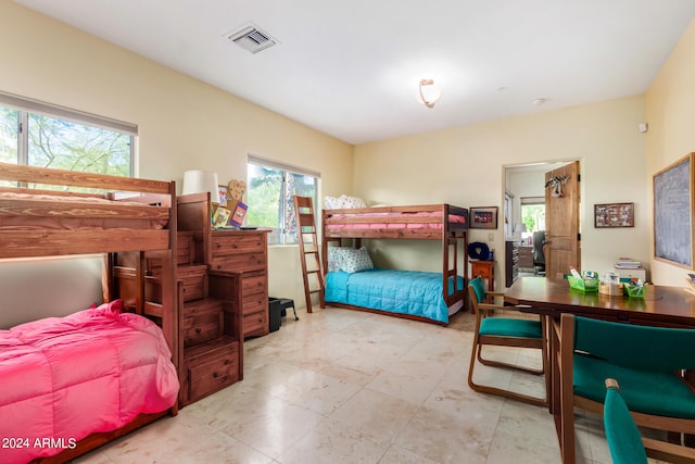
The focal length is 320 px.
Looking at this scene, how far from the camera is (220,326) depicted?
2.65m

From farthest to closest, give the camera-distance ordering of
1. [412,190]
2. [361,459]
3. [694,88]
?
[412,190] → [694,88] → [361,459]

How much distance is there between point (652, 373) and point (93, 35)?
4409 millimetres

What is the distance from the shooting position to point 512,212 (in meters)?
8.38

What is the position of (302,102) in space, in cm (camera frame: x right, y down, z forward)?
(-56, -162, 397)

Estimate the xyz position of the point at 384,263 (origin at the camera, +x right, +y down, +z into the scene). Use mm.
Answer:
(658, 553, 5570)

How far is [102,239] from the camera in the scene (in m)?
1.77

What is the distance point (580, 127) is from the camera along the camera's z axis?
13.3ft

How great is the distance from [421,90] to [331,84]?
3.21 feet

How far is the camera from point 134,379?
1.86m

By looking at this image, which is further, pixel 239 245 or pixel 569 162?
pixel 569 162

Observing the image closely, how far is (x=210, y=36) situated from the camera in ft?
8.57

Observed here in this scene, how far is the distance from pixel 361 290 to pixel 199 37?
3454 mm

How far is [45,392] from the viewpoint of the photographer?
5.05 feet

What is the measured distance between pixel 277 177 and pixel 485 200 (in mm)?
3074

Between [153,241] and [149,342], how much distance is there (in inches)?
25.0

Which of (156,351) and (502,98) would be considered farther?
(502,98)

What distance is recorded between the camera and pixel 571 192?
4219 mm

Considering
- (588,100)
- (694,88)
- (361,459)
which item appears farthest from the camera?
(588,100)

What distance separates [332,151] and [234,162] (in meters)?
2.07

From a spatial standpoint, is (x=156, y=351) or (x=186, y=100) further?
(x=186, y=100)

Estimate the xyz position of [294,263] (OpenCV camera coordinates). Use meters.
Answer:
(-0.77, 0.46, 4.63)

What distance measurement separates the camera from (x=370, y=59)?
296cm
